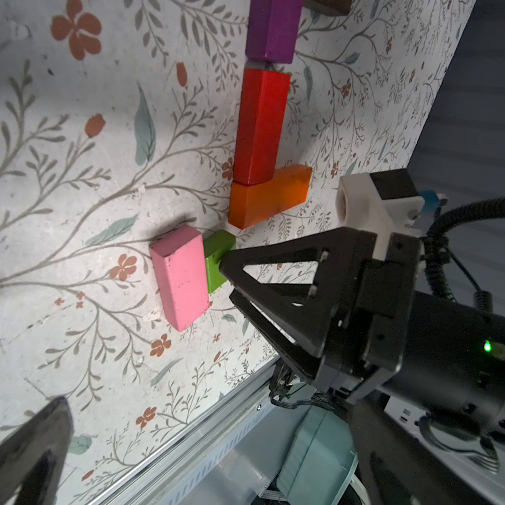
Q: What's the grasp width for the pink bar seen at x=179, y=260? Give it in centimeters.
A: 2.9 cm
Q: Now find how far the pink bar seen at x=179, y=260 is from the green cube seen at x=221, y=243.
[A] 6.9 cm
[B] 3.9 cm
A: [B] 3.9 cm
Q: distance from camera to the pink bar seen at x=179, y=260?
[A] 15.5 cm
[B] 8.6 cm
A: [A] 15.5 cm
